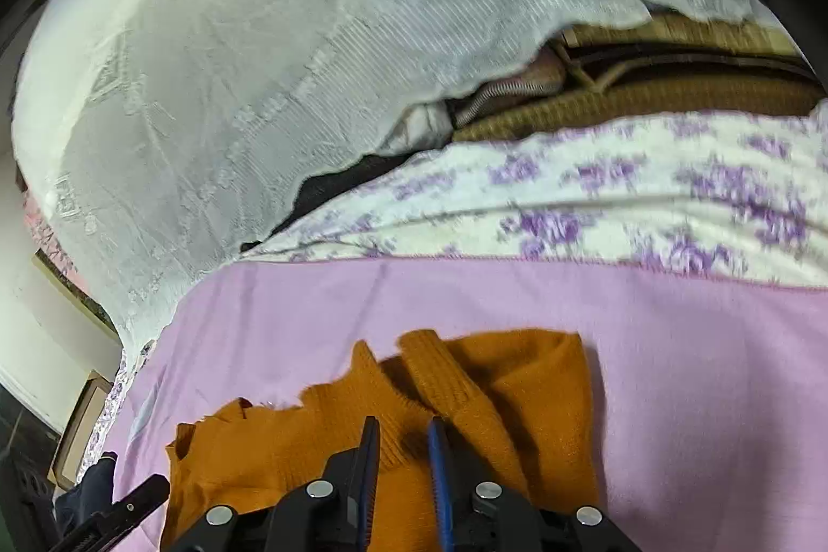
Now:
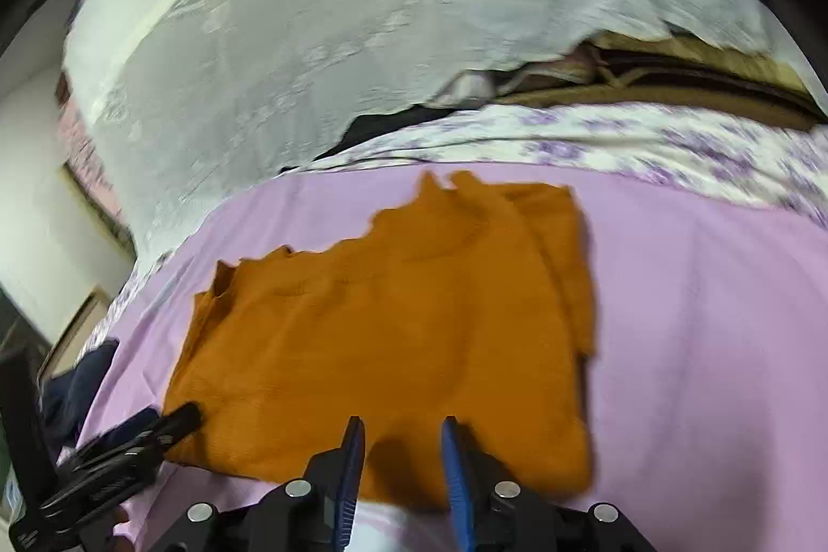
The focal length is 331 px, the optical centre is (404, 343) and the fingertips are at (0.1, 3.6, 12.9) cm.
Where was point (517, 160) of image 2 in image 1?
[492, 252]
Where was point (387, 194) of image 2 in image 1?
[342, 304]
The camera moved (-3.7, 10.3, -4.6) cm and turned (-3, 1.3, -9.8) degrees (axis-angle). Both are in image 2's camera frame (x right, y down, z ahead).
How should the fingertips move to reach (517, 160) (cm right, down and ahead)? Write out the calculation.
In image 1: (492, 252)
Lens distortion: too large to triangulate
Depth ≈ 25.4 cm
Right of the camera ≈ 10.2 cm
Down from the camera ≈ -16.5 cm
From the fingertips = (right, down, depth) - fingertips = (10.2, -16.5, 25.4) - (0.1, 3.6, 12.9) = (10.1, -20.1, 12.5) cm
Between the fingers? no
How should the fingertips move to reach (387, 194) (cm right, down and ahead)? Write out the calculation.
In image 1: (342, 304)
Lens distortion: too large to triangulate
Depth ≈ 31.8 cm
Right of the camera ≈ -1.8 cm
Down from the camera ≈ -15.4 cm
From the fingertips = (right, down, depth) - fingertips = (-1.8, -15.4, 31.8) - (0.1, 3.6, 12.9) = (-1.9, -19.0, 18.9) cm
Between the fingers? no
